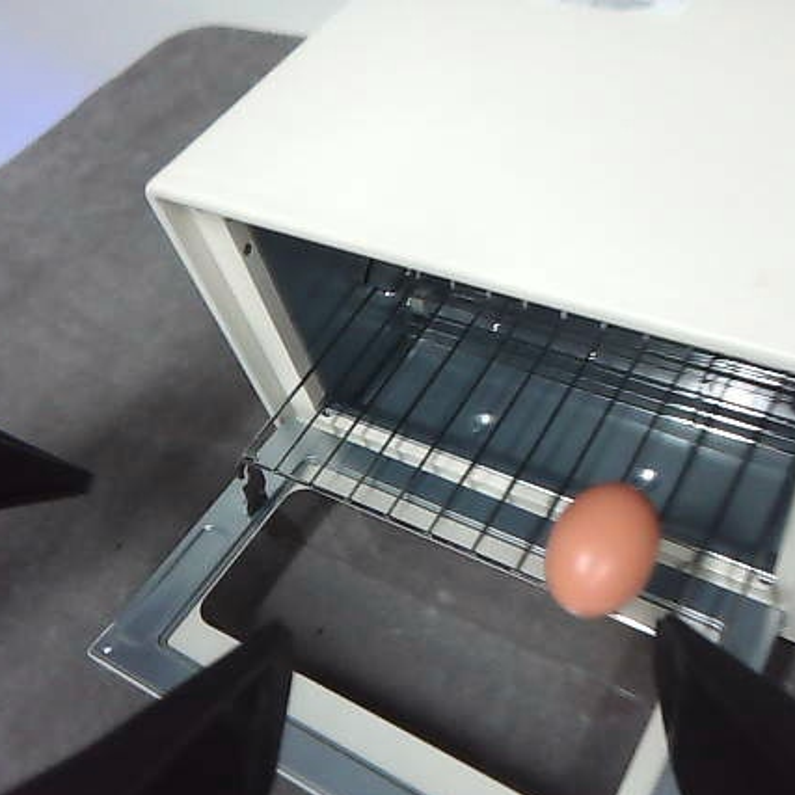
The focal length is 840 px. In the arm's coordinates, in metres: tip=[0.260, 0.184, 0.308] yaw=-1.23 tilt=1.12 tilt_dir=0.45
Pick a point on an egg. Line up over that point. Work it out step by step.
Egg: pixel (602, 548)
Going straight down, the gripper lands: below the picture
Error right in the picture ≈ 0.017 m
Error up in the picture ≈ 0.139 m
Picture right, in the arm's axes = (cos(yaw), sin(yaw)) = (cos(-1.23), sin(-1.23)) = (0.334, -0.942)
Picture up, in the arm's axes = (-sin(yaw), cos(yaw)) = (0.942, 0.334)
Move = error right * picture right + error up * picture up = 0.017 * (0.334, -0.942) + 0.139 * (0.942, 0.334) = (0.137, 0.030) m
Target = tip + move = (0.260, 0.184) + (0.137, 0.030) = (0.397, 0.214) m
Distance to move = sqrt(0.137^2 + 0.030^2) = 0.140 m
Already lined up (within 0.02 m)? 0.140 >= 0.02, so no
